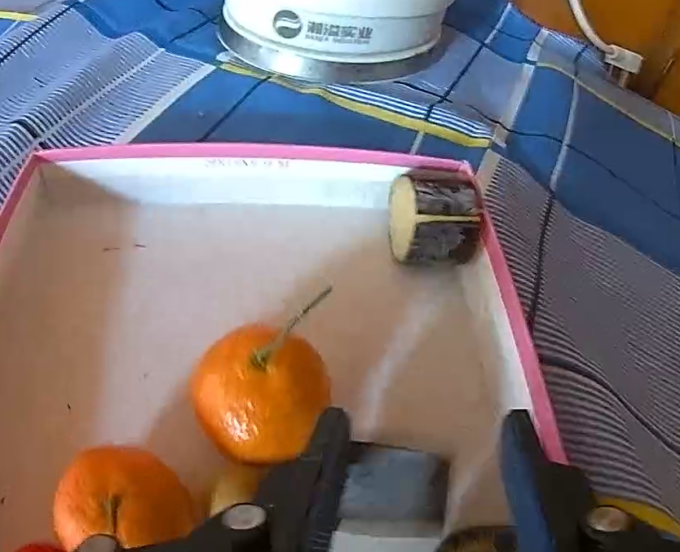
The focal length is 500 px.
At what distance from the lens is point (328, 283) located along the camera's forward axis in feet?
0.620

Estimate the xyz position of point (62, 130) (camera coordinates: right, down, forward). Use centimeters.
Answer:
(-14.4, -7.3, 22.0)

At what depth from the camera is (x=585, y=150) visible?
0.879 feet

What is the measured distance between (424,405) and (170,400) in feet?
0.279

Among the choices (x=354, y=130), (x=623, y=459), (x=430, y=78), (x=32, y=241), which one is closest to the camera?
(x=623, y=459)

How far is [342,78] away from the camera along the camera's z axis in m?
0.275

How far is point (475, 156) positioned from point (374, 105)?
6.4cm

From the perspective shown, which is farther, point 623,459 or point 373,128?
point 373,128

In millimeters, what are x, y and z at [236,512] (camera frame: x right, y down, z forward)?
(-19, 40, 79)

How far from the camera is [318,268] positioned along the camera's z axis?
192mm

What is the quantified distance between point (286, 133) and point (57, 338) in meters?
0.142

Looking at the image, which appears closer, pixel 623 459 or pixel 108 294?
pixel 623 459

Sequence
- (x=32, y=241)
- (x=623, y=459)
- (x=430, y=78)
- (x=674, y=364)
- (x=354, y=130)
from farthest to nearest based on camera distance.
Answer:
1. (x=430, y=78)
2. (x=354, y=130)
3. (x=674, y=364)
4. (x=32, y=241)
5. (x=623, y=459)

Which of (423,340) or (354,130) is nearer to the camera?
(423,340)

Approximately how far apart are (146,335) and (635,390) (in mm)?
195

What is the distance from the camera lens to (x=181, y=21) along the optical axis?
0.966 feet

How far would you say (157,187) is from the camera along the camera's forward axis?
0.642 feet

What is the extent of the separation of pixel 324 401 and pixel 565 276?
129 mm

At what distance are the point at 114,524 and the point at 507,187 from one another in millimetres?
207

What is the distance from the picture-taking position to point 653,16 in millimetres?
323

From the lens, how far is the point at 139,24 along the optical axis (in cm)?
28.4

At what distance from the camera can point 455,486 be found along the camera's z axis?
5.83 inches

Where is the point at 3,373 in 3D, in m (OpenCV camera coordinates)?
(-0.120, 0.032, 0.145)
